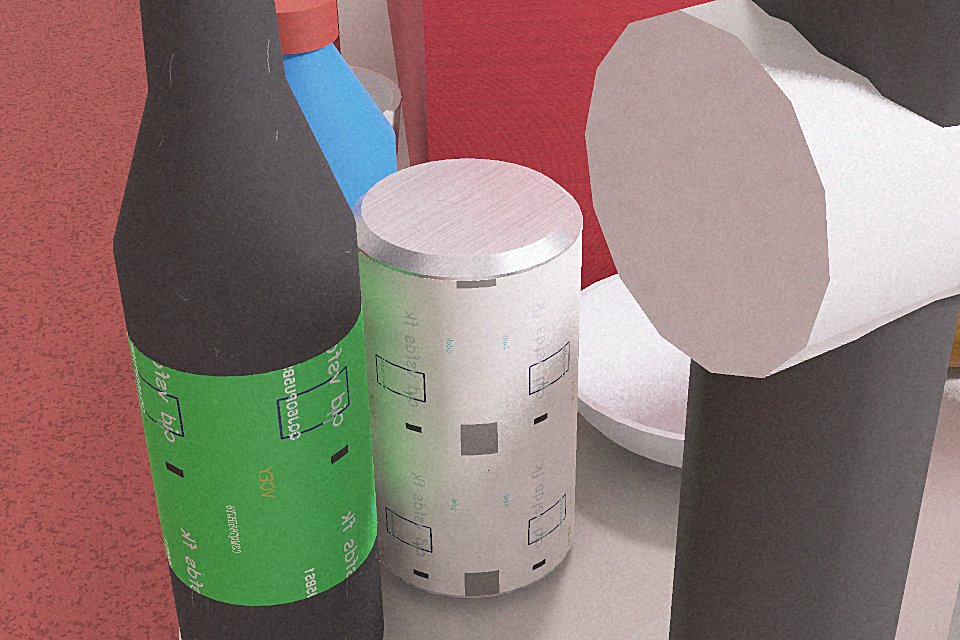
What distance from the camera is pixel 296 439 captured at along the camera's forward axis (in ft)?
1.177

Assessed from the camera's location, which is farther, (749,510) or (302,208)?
(302,208)

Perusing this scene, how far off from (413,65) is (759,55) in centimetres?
36.9

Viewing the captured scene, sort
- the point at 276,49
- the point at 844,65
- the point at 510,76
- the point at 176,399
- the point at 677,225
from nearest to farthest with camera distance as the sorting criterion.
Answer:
1. the point at 844,65
2. the point at 677,225
3. the point at 276,49
4. the point at 176,399
5. the point at 510,76

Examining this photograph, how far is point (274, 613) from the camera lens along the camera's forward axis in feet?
1.268

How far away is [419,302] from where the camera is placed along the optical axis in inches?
15.04

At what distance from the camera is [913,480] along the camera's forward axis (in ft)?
0.962

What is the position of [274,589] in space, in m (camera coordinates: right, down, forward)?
(-0.055, 0.072, 0.382)

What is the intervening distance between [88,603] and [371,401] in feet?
3.333

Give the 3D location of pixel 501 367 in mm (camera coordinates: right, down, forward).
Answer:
(6, 13, 392)

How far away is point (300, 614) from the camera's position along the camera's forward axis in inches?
15.32

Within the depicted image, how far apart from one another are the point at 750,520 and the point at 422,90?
0.912ft

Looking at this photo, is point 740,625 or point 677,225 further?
point 740,625

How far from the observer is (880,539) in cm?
29.5

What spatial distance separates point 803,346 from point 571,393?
0.180 metres

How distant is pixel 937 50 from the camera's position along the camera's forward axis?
9.03 inches

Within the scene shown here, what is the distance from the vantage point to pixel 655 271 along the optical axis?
10.81 inches

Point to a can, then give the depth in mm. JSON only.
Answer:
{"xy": [471, 372], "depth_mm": 392}
